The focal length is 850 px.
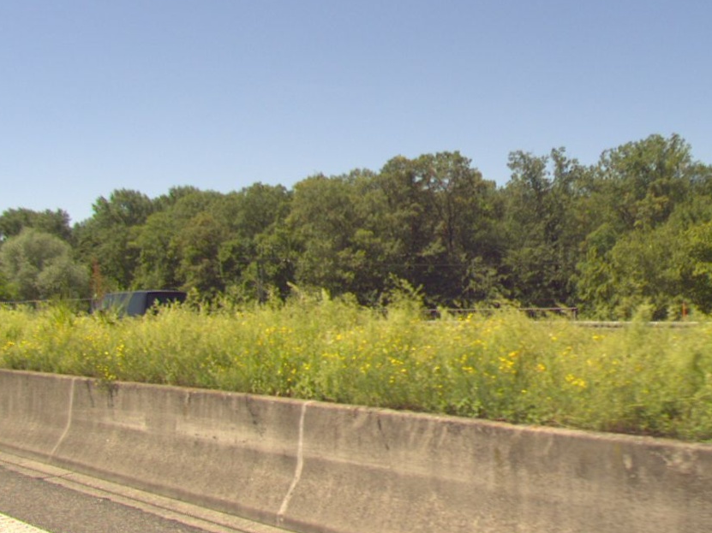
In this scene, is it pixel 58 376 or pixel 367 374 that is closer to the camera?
pixel 367 374

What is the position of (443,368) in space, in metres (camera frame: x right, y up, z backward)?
(0.58, -0.65, -5.57)

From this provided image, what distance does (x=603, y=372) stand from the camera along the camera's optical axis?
4.83m

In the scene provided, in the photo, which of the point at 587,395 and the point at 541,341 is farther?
the point at 541,341

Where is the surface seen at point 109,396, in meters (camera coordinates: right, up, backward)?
(-2.25, -1.18, -8.12)

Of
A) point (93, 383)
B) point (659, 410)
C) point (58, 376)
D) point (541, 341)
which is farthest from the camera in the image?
point (58, 376)

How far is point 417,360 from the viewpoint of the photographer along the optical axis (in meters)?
6.21

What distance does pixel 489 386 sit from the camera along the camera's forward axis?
5.25m

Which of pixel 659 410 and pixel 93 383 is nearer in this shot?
pixel 659 410

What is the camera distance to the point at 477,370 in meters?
5.68

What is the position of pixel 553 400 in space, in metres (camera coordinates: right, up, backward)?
(1.16, -0.76, -4.88)

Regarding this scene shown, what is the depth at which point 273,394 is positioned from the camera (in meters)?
6.91

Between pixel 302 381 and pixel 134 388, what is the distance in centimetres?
206

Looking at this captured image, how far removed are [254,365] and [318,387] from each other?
0.98 m

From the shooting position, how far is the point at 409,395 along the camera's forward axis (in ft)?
18.3

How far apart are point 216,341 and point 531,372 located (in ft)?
12.6

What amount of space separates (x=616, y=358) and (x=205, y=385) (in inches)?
140

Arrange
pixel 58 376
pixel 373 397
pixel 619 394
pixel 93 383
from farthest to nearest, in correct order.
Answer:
pixel 58 376
pixel 93 383
pixel 373 397
pixel 619 394

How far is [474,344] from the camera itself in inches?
227

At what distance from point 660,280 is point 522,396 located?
91.7ft

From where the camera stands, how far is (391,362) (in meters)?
6.48

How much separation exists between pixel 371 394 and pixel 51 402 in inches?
169

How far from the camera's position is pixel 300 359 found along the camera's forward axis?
6.87m
